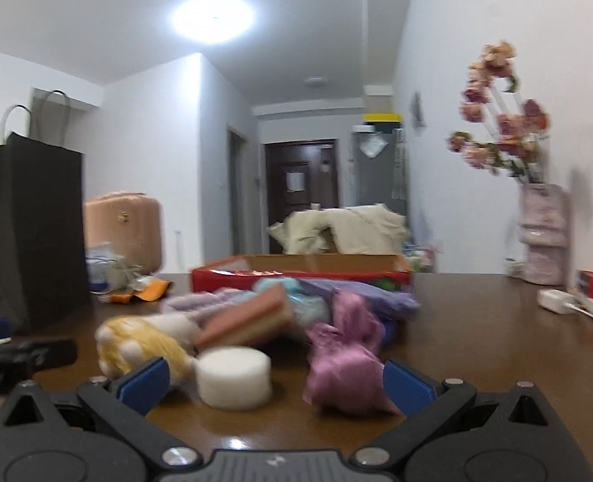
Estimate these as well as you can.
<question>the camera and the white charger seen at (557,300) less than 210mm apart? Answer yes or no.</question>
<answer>No</answer>
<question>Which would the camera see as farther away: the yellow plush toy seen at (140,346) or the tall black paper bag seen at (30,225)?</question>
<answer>The tall black paper bag</answer>
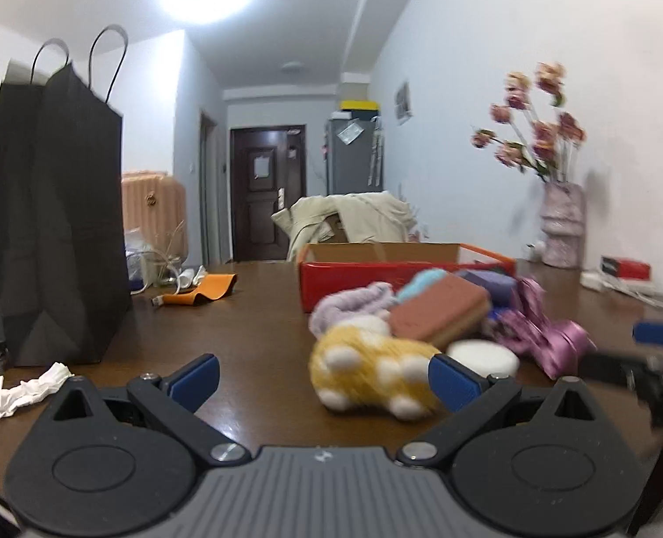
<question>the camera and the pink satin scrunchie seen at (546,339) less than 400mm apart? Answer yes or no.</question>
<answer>Yes</answer>
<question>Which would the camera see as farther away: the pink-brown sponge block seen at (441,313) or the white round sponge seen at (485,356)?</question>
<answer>The pink-brown sponge block</answer>
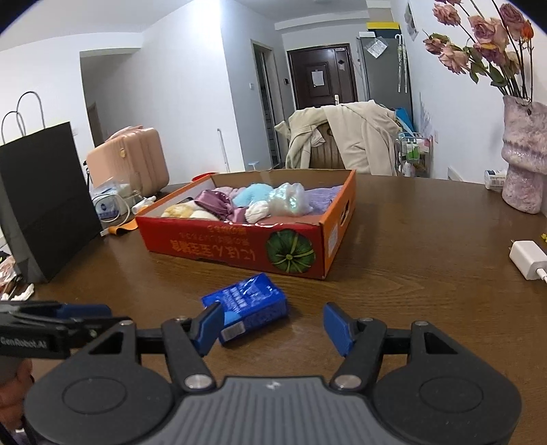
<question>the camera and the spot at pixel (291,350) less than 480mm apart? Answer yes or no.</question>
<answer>Yes</answer>
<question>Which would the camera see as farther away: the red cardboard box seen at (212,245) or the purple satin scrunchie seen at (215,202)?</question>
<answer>The purple satin scrunchie</answer>
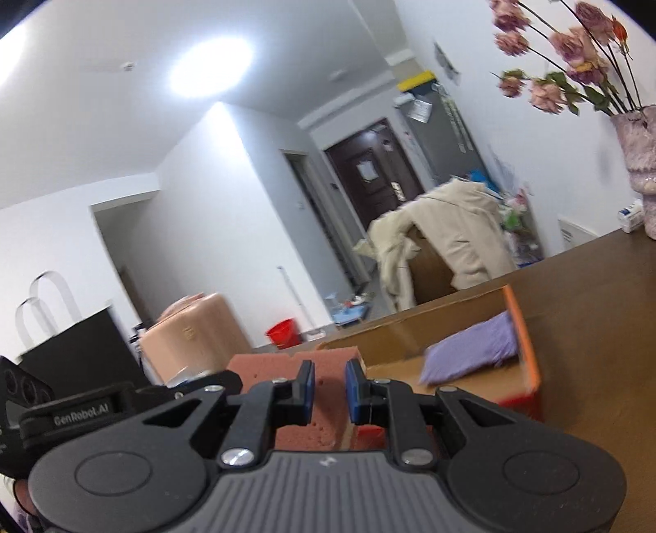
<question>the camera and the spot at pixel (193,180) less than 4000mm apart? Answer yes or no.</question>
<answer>Yes</answer>
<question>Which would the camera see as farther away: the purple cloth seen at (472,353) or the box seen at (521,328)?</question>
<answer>The purple cloth</answer>
